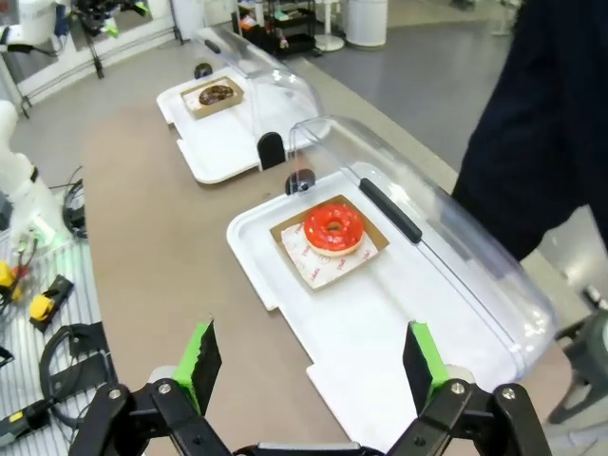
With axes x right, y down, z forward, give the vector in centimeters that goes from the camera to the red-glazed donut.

(4.5, -1.7, 53.8)

